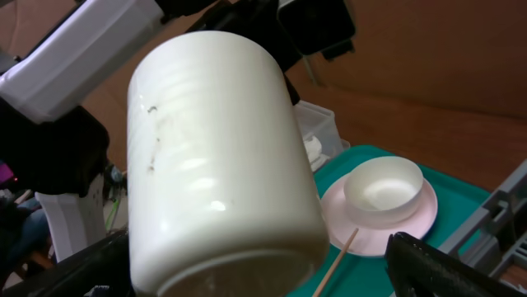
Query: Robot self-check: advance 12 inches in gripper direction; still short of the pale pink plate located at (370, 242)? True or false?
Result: False
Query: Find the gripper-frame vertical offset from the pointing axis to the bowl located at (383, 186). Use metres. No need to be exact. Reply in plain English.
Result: The TCP, moving up or down in the gripper's own frame to center on the bowl located at (383, 186), needs to go 0.19 metres down.
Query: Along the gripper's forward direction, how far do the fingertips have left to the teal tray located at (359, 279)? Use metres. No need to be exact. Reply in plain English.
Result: In the gripper's forward direction, the gap from the tips to the teal tray located at (359, 279) measures 0.19 metres.
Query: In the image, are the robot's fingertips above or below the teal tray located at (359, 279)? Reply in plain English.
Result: The robot's fingertips appear above the teal tray located at (359, 279) in the image.
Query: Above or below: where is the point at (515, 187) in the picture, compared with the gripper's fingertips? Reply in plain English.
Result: In the picture, the point at (515, 187) is above the gripper's fingertips.
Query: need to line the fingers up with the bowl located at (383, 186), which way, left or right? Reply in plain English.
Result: To grasp the bowl located at (383, 186), the jaws have to slide right.
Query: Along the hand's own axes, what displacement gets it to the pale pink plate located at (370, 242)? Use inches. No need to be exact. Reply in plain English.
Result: In the end effector's own frame, reaching the pale pink plate located at (370, 242) takes a move of 6 inches right, 9 inches down and 9 inches forward.
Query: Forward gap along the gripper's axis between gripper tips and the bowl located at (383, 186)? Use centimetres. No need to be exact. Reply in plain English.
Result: Measured along the approach axis, the fingertips are short of the bowl located at (383, 186) by 33 centimetres.
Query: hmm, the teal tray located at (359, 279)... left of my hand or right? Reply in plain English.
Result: Relative to the end effector, the teal tray located at (359, 279) falls on the right.
